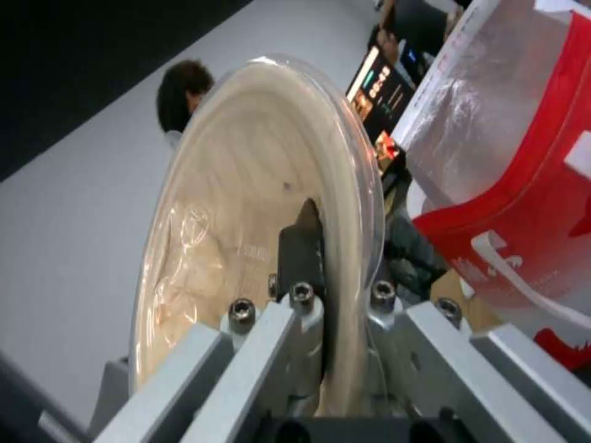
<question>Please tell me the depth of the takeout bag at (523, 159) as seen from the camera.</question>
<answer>Roughly 0.9ft.</answer>
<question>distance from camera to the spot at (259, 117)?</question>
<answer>Roughly 0.5ft.</answer>
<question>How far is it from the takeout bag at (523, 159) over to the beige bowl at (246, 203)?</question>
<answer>Roughly 0.9ft.</answer>
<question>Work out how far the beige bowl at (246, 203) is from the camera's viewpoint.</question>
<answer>Roughly 0.6ft.</answer>
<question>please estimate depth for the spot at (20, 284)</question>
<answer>Roughly 7.4ft.</answer>
